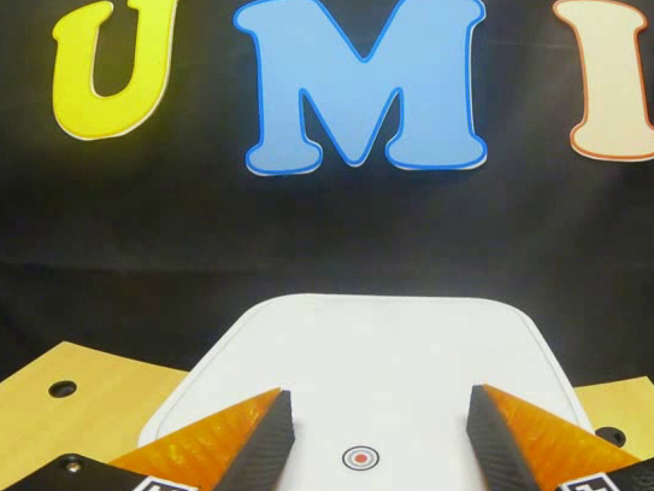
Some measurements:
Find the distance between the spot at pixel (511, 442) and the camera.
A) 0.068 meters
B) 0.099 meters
B
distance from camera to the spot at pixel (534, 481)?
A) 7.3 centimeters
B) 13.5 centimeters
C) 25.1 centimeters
A
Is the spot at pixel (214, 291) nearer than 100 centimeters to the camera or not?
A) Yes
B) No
A
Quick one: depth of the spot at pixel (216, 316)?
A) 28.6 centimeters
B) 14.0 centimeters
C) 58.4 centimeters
C
